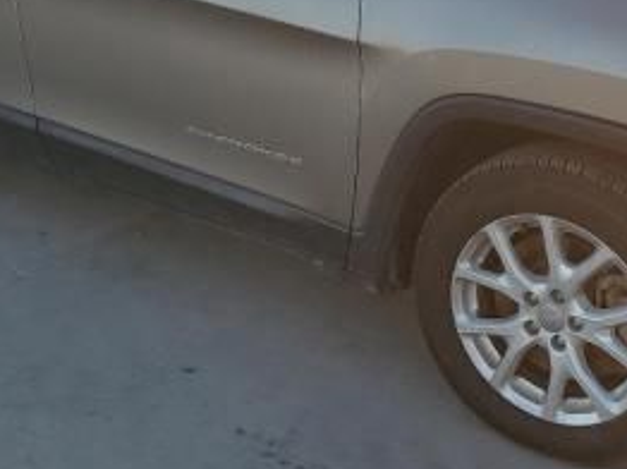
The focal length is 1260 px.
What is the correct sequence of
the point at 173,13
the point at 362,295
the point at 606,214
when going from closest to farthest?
the point at 606,214 → the point at 173,13 → the point at 362,295

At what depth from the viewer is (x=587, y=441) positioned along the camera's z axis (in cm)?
302

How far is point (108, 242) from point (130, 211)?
0.76 ft

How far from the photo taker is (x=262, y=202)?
3.39 m

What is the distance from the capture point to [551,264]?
2.92 m

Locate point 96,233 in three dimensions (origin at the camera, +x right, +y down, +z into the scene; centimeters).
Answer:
(-73, -1, 434)

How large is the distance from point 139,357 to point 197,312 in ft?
0.96

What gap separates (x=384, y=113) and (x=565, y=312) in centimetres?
64

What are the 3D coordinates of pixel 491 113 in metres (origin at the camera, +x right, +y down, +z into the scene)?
(0.41, -0.28, 2.84)

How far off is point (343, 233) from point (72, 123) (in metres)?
0.99

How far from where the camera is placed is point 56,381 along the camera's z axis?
11.5ft

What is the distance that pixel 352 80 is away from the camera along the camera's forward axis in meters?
3.05

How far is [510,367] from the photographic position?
3087mm

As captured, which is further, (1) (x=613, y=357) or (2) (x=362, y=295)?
(2) (x=362, y=295)

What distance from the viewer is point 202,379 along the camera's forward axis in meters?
3.51

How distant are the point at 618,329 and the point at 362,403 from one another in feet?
2.56

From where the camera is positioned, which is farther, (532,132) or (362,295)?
(362,295)

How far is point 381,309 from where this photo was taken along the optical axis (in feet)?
12.7

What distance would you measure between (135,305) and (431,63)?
4.66ft

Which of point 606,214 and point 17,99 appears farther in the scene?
point 17,99

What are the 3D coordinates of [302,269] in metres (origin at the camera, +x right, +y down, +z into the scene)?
(-0.03, 0.11, 4.11)

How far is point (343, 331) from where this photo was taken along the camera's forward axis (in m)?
3.73

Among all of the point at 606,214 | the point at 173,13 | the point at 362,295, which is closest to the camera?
the point at 606,214
